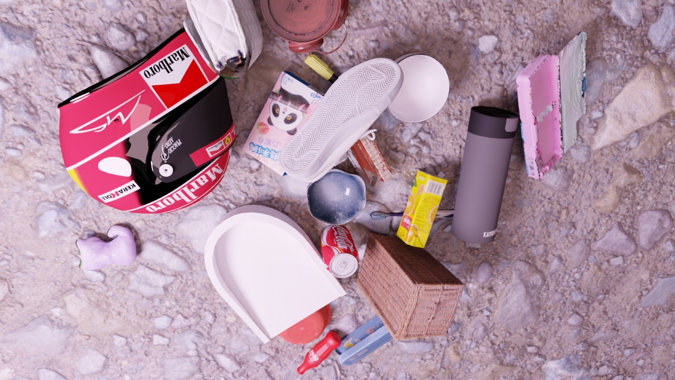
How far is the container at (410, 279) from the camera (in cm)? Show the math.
Edge pixels: (357, 275), (456, 308)
Real size ≈ 19.4 cm
Apparent size = √((456 - 357)² + (308 - 275)²) = 104 px
Focal length ≈ 480 px
Distance = focal length × real size / apparent size = 480 × 19.4 / 104 = 89.5 cm
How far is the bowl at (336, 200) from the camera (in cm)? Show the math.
Edge pixels: (306, 196), (365, 196)
Real size ≈ 10.7 cm
Apparent size = 365 - 306 = 59 px
Distance = focal length × real size / apparent size = 480 × 10.7 / 59 = 87.1 cm
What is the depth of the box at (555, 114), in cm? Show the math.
Edge pixels: (585, 32), (531, 177)
Real size ≈ 27.5 cm
Apparent size = √((585 - 531)² + (177 - 32)²) = 155 px
Distance = focal length × real size / apparent size = 480 × 27.5 / 155 = 85.2 cm
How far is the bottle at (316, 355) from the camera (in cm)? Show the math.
Edge pixels: (298, 373), (338, 334)
Real size ≈ 12.0 cm
Apparent size = √((338 - 298)² + (373 - 334)²) = 56 px
Distance = focal length × real size / apparent size = 480 × 12.0 / 56 = 102.9 cm
